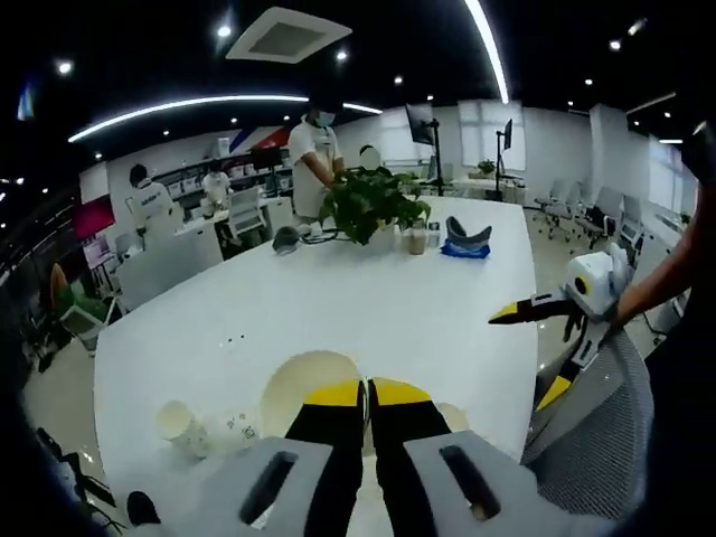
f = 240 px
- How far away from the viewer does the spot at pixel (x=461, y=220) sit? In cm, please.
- 119.8cm
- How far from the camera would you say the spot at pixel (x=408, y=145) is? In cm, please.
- 530.3cm
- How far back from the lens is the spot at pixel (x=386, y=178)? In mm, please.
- 790mm
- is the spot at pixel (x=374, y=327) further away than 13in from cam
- yes
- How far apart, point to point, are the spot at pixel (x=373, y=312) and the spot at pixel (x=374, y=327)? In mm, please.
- 56mm
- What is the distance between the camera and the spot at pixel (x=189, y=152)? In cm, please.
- 352.4cm
